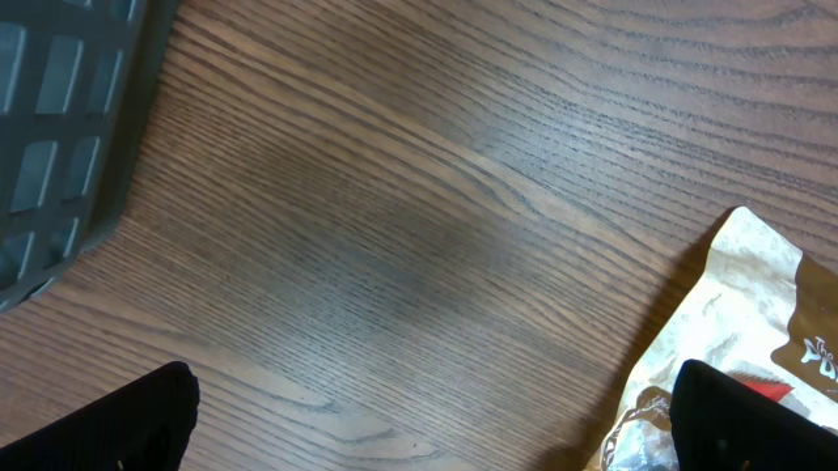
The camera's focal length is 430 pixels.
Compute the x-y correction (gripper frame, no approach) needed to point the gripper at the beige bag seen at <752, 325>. Move 15.0 centimetres to the right and 4.7 centimetres down.
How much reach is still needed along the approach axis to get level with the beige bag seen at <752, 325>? Close to 8.3 centimetres.
